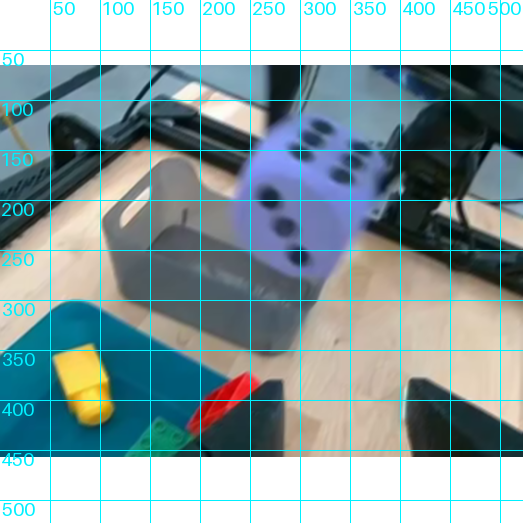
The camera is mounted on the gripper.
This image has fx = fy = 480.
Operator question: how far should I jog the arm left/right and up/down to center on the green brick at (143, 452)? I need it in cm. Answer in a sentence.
Translate 12.3 cm left and 15.9 cm down.
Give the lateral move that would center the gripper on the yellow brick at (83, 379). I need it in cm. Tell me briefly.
Close to 17.2 cm left.
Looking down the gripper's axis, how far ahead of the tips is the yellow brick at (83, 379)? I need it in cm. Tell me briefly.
About 22.0 cm, forward only.
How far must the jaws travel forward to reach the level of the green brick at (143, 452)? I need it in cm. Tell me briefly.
About 19.4 cm.
